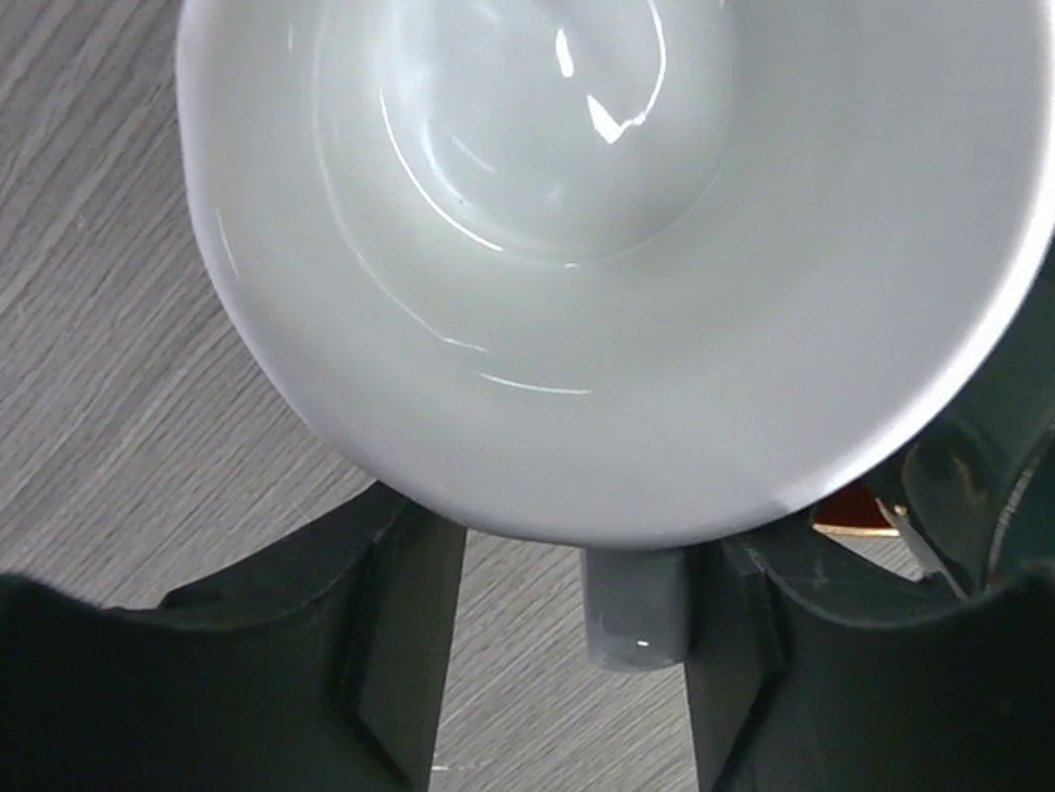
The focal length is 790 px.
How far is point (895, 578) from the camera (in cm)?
8.3
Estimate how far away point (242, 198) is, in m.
0.089
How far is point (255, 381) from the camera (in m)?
0.178
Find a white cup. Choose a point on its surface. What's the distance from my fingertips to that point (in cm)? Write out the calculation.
Where the fingertips would meet: pixel (564, 453), depth ≈ 14.9 cm
White cup: pixel (628, 161), depth ≈ 11.2 cm
Ahead = object depth − fingertip depth = 11.2 − 14.9 = -3.7 cm
Right of the fingertips ≈ 1.0 cm
Down from the fingertips ≈ -4.6 cm
Distance = √(ahead² + right² + down²) = √((-3.7)² + 1.0² + (-4.6)²) = 6.0 cm
